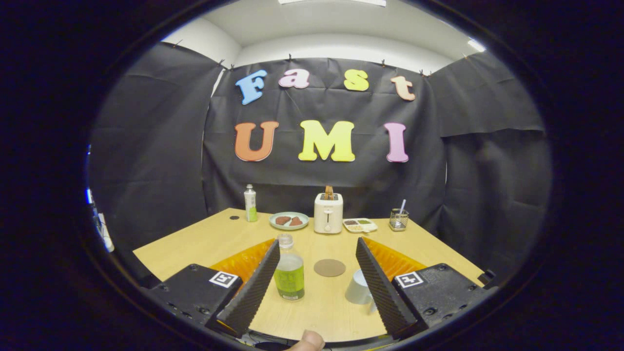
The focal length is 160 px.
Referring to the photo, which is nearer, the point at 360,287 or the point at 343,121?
the point at 360,287

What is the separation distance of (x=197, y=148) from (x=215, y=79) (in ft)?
2.265

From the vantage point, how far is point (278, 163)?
36.67 inches

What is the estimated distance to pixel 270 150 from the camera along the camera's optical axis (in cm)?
93.6

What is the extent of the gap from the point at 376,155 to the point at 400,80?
79.7cm

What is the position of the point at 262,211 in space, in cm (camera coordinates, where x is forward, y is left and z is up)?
(92.7, 34.0, -23.4)

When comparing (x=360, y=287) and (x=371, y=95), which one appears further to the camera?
(x=371, y=95)

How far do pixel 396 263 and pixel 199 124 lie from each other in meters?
1.241

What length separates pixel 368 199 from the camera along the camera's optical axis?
2.987 ft

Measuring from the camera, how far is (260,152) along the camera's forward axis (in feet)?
3.061

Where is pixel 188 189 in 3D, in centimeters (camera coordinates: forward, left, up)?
(75.4, 82.6, -7.9)

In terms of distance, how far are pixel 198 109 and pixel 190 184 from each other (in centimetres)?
59.9

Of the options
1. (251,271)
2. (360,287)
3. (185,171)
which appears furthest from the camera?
(185,171)

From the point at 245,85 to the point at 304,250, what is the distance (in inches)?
51.03

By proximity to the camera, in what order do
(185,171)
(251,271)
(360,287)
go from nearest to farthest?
(251,271), (360,287), (185,171)

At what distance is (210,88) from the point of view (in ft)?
2.583

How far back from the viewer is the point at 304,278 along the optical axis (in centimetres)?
34.2

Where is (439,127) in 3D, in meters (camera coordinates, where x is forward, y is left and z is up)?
(0.831, -0.919, 0.439)

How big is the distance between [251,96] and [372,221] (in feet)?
4.083

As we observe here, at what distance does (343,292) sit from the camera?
0.910 feet

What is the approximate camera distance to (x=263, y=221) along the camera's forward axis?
74.2cm

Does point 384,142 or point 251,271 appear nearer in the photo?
point 251,271

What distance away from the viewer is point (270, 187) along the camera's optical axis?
3.026 ft
